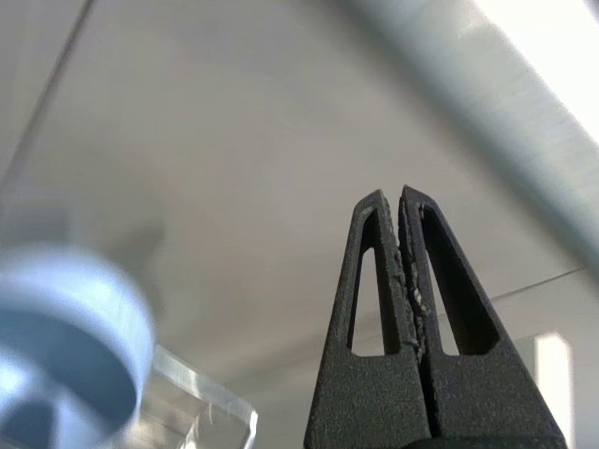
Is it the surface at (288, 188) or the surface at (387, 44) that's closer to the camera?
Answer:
The surface at (387, 44).
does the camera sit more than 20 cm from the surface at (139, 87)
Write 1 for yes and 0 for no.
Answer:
1
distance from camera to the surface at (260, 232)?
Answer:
Approximately 36.4 cm.
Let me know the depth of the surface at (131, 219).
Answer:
Approximately 39.2 cm.
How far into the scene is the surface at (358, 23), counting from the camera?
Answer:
Approximately 21.4 cm.
